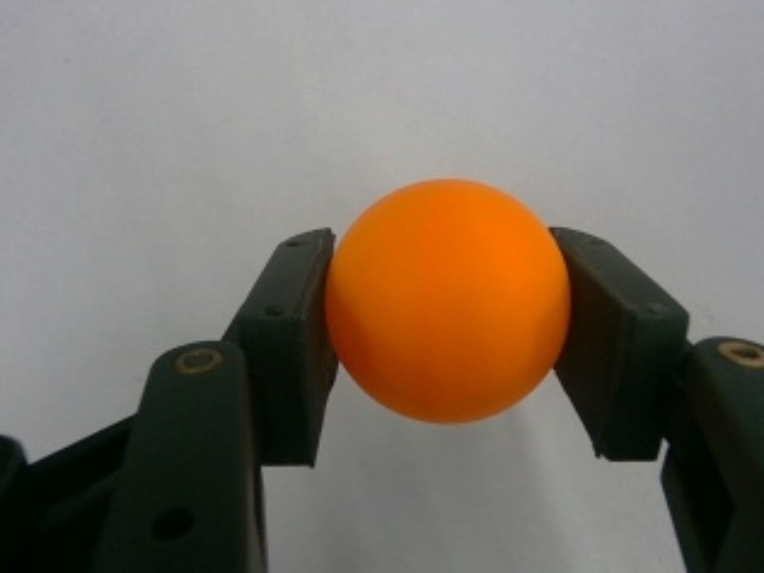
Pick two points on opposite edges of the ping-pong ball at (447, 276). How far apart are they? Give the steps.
Real size: about 4.3 cm
Edge pixels: (447, 180), (447, 421)
Size in the image = 421 - 180 = 241 px
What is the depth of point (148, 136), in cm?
17.3
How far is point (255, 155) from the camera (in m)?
0.169
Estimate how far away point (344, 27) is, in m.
0.170
